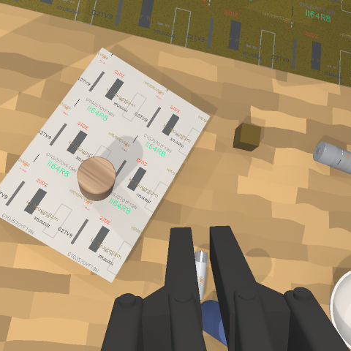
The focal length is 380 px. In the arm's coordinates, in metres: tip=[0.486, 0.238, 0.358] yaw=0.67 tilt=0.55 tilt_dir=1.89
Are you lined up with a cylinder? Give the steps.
Cylinder: pixel (96, 177)
Where the gripper would land: (134, 251)
Error right in the picture ~ -0.042 m
Error up in the picture ~ 0.066 m
Picture right, in the arm's axes = (cos(yaw), sin(yaw)) = (cos(0.67), sin(0.67)) = (0.784, 0.621)
Picture up, in the arm's axes = (-sin(yaw), cos(yaw)) = (-0.621, 0.784)
Move = error right * picture right + error up * picture up = -0.042 * (0.784, 0.621) + 0.066 * (-0.621, 0.784) = (-0.074, 0.026) m
Target = tip + move = (0.486, 0.238) + (-0.074, 0.026) = (0.412, 0.264) m
Length of the move = sqrt((-0.074)**2 + 0.026**2) = 0.078 m
Lined up (within 0.02 m)? 0.078 >= 0.02, so no
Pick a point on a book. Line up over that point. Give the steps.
Book: pixel (114, 131)
Where the gripper would land: (134, 251)
Error right in the picture ~ -0.023 m
Error up in the picture ~ 0.127 m
Picture right, in the arm's axes = (cos(yaw), sin(yaw)) = (cos(0.67), sin(0.67)) = (0.784, 0.621)
Picture up, in the arm's axes = (-sin(yaw), cos(yaw)) = (-0.621, 0.784)
Move = error right * picture right + error up * picture up = -0.023 * (0.784, 0.621) + 0.127 * (-0.621, 0.784) = (-0.097, 0.085) m
Target = tip + move = (0.486, 0.238) + (-0.097, 0.085) = (0.389, 0.323) m
Length of the move = sqrt((-0.097)**2 + 0.085**2) = 0.129 m
Lined up already (within 0.02 m)? 0.129 >= 0.02, so no
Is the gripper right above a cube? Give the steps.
Cube: pixel (246, 137)
Where the gripper would land: (134, 251)
Error right in the picture ~ 0.130 m
Error up in the picture ~ 0.127 m
Picture right, in the arm's axes = (cos(yaw), sin(yaw)) = (cos(0.67), sin(0.67)) = (0.784, 0.621)
Picture up, in the arm's axes = (-sin(yaw), cos(yaw)) = (-0.621, 0.784)
Move = error right * picture right + error up * picture up = 0.130 * (0.784, 0.621) + 0.127 * (-0.621, 0.784) = (0.023, 0.180) m
Target = tip + move = (0.486, 0.238) + (0.023, 0.180) = (0.509, 0.418) m
Length of the move = sqrt(0.023**2 + 0.180**2) = 0.181 m
Lined up (within 0.02 m)? 0.181 >= 0.02, so no
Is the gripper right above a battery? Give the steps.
Battery: pixel (201, 270)
Where the gripper would land: (134, 251)
Error right in the picture ~ 0.071 m
Error up in the picture ~ -0.022 m
Picture right, in the arm's axes = (cos(yaw), sin(yaw)) = (cos(0.67), sin(0.67)) = (0.784, 0.621)
Picture up, in the arm's axes = (-sin(yaw), cos(yaw)) = (-0.621, 0.784)
Move = error right * picture right + error up * picture up = 0.071 * (0.784, 0.621) + (-0.022) * (-0.621, 0.784) = (0.069, 0.027) m
Target = tip + move = (0.486, 0.238) + (0.069, 0.027) = (0.555, 0.265) m
Length of the move = sqrt(0.069**2 + 0.027**2) = 0.074 m
Lined up (within 0.02 m)? 0.074 >= 0.02, so no
